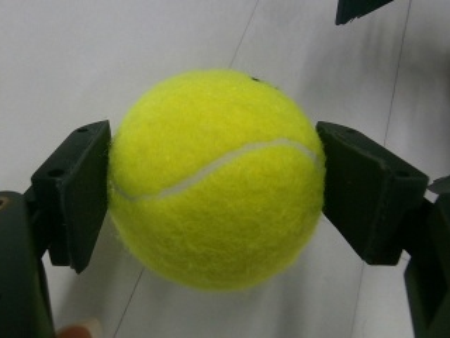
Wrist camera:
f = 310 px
I'm about to grab the tennis ball at column 215, row 173. How wide is it?
[A] 0.052 metres
[B] 0.089 metres
[C] 0.151 metres
[D] 0.258 metres
A
